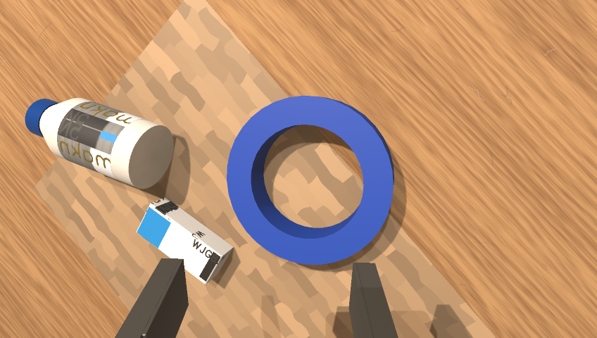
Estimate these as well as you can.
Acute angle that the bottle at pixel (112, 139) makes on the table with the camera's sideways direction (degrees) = 16
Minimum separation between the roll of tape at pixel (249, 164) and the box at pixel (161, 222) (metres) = 0.031
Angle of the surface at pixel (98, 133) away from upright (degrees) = 64
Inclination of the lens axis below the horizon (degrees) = 72
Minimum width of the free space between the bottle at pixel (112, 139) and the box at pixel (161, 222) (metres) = 0.013
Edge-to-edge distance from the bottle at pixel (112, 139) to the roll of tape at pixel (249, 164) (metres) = 0.058
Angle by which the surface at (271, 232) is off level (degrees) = 0
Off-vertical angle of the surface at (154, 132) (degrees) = 0
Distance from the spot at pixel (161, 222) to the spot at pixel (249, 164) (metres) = 0.089
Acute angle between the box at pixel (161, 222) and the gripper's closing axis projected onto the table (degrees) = 30
